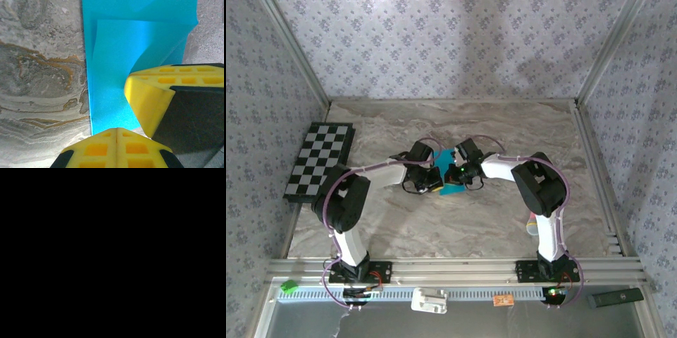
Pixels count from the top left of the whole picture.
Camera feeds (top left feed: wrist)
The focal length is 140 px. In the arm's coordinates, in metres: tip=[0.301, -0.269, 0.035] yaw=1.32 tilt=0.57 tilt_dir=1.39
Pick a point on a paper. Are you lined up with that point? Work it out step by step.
Paper: at (115, 63)
Going straight down, the gripper lands at: (102, 120)
Error right in the image ≈ 0.011 m
Error up in the image ≈ 0.045 m
Image right, in the arm's axes = (cos(yaw), sin(yaw)) = (cos(1.32), sin(1.32)) = (0.248, 0.969)
Image up, in the arm's axes = (-sin(yaw), cos(yaw)) = (-0.969, 0.248)
Move = error right · image right + error up · image up = 0.011 · (0.248, 0.969) + 0.045 · (-0.969, 0.248) = (-0.041, 0.022) m
New position = tip + move = (0.301, -0.269) + (-0.041, 0.022) = (0.260, -0.247) m
Length of the move = √((-0.041)² + 0.022²) = 0.047 m
Lined up (within 0.02 m)? 0.047 ≥ 0.02, so no
